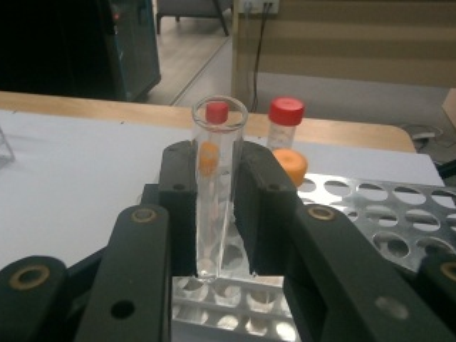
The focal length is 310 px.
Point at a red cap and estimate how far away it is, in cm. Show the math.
Location: (285, 114)
Edge pixels: (271, 108), (302, 114)
Size in the image = sqrt((302 - 271)^2 + (114 - 108)^2) = 32 px
Physical size ≈ 1.9 cm
Depth = focal length * physical size / size in the image = 310 * 1.9 / 32 = 18.4 cm
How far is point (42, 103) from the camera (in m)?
0.578
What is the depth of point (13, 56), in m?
1.220
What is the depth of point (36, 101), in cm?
58.3
